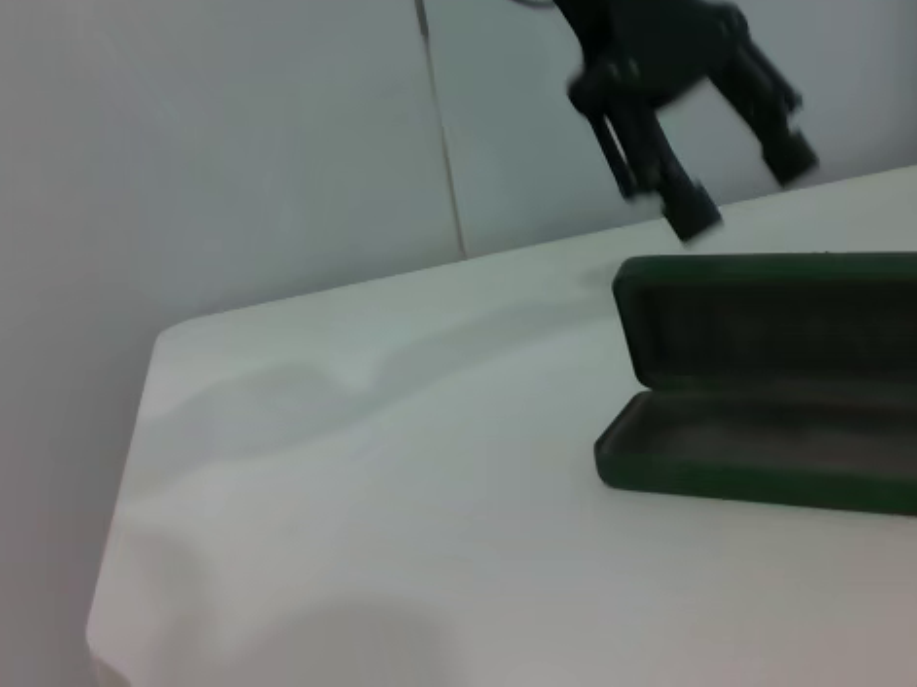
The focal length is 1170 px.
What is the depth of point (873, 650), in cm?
39.0
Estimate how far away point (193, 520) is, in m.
0.539
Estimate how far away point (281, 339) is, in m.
0.758
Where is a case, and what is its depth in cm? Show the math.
Position in the image: (830, 380)
Opposite edges: (806, 505), (824, 253)
Size in pixels = sqrt((824 - 806)**2 + (505 - 253)**2) = 253 px
Real size ~ 10.4 cm
Depth = focal length * real size / size in pixels = 1170 * 10.4 / 253 = 48.1 cm
